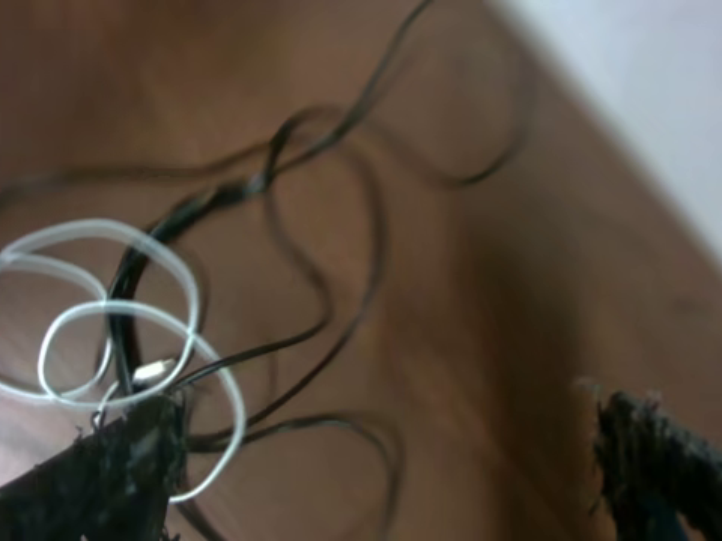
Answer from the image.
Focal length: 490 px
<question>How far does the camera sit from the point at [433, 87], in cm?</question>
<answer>I'd estimate 44.4cm.</answer>
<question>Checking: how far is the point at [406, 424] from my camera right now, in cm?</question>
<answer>37.7cm or so.</answer>
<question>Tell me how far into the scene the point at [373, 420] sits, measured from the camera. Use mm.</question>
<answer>I'd say 370mm.</answer>
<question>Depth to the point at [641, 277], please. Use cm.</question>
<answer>It's about 47.7cm away.</answer>
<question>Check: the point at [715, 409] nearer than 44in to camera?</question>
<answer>Yes.</answer>
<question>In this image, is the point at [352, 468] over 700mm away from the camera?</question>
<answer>No.</answer>
